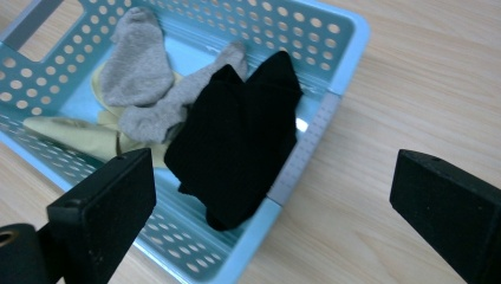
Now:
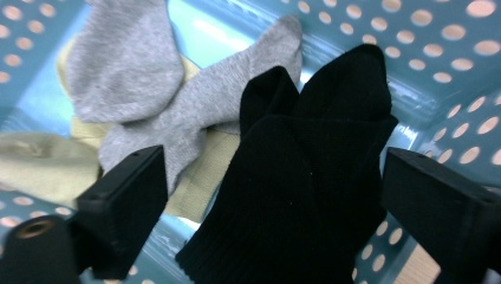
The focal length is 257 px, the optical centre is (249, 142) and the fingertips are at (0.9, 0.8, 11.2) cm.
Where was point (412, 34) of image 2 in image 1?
[300, 42]
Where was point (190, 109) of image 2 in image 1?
[176, 96]
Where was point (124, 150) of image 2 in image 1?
[135, 117]
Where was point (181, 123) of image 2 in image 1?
[170, 101]
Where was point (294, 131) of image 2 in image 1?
[232, 91]
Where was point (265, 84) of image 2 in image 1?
[220, 74]
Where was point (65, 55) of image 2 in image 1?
[98, 73]
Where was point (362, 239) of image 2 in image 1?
[283, 158]
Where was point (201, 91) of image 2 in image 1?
[184, 87]
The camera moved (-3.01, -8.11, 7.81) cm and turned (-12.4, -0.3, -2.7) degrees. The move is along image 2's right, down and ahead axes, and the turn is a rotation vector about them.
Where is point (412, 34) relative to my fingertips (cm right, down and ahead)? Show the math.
In image 1: (300, 42)
Lens distortion: small
Corrected for the turn = (300, 42) rotated by (12.4, 0.3, 2.7) degrees = (314, -26)
Parallax in x = 314 - 412 = -98 px
Pixels from centre = 314 - 249 = 65 px
Depth = (focal length * move right - pixels from centre * move ahead) / parallax = (257 * (-3.01) - 65 * 7.81) / (-98) = (-773.57 - 507.65) / (-98) = -1281.22 / (-98) = 13.1 cm
Right of the camera = (x - centre x) * depth / focal length = (412 - 249) * 13.1 / 257 = 8.3 cm
Down from the camera = (y - centre y) * depth / focal length = (34 - 142) * 13.1 / 257 = -5.5 cm
Offset = (right, down, depth) - fingertips = (8.3, -5.5, 13.1) - (0.9, 0.8, 11.2) = (7.4, -6.3, 1.9) cm
Between the fingers? no
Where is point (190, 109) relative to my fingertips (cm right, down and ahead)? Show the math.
In image 1: (176, 96)
Lens distortion: small
Corrected for the turn = (176, 96) rotated by (12.4, 0.3, 2.7) degrees = (176, 32)
Parallax in y = 32 - 109 = -77 px
Pixels from centre = 32 - 142 = -110 px
Depth = (focal length * move down - pixels from centre * move ahead) / parallax = (257 * (-8.11) - (-110) * 7.81) / (-77) = (-2084.27 - (-859.1)) / (-77) = -1225.17 / (-77) = 15.9 cm
Right of the camera = (x - centre x) * depth / focal length = (190 - 249) * 15.9 / 257 = -3.7 cm
Down from the camera = (y - centre y) * depth / focal length = (109 - 142) * 15.9 / 257 = -2.0 cm
Offset = (right, down, depth) - fingertips = (-3.7, -2.0, 15.9) - (0.9, 0.8, 11.2) = (-4.6, -2.8, 4.7) cm
Between the fingers? no
